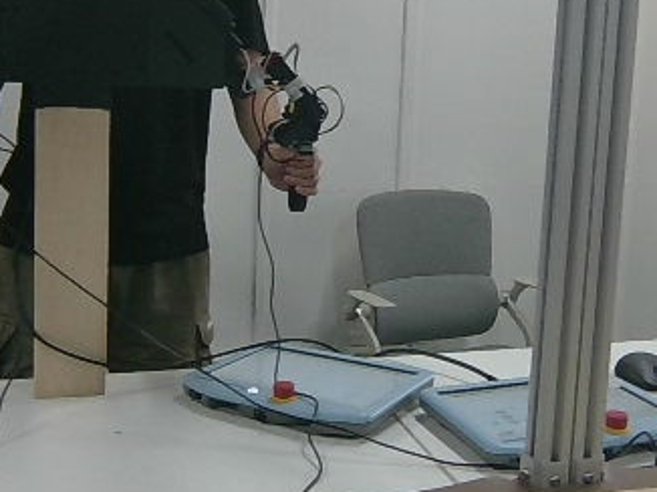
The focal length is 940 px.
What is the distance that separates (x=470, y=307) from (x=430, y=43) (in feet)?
2.575

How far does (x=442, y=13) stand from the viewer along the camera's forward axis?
2733 millimetres

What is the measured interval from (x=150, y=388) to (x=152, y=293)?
0.362 meters

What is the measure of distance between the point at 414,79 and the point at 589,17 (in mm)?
2029

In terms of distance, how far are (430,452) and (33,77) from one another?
0.697 m

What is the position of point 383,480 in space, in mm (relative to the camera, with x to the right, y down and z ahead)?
(63, 262, 1067)

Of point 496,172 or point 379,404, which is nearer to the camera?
point 379,404

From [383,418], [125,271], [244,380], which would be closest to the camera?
[383,418]

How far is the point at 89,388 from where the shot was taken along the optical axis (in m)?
1.319

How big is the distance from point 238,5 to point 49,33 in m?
0.552

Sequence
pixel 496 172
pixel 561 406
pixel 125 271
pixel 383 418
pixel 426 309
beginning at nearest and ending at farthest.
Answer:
pixel 561 406, pixel 383 418, pixel 125 271, pixel 426 309, pixel 496 172

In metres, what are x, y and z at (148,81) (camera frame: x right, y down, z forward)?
(-0.243, -0.222, 1.263)

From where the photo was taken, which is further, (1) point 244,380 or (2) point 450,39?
(2) point 450,39

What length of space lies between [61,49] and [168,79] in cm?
14.2

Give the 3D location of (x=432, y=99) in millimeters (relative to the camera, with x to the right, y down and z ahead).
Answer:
(310, -437, 2772)

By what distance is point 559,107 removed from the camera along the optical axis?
29.71 inches

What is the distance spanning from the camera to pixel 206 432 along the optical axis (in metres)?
1.194

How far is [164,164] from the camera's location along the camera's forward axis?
5.364 ft

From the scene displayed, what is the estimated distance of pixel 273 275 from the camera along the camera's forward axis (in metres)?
2.715

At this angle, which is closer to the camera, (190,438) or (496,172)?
(190,438)

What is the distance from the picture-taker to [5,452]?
44.32 inches

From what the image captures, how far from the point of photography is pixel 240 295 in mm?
2698

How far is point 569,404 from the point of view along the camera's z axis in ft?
2.597
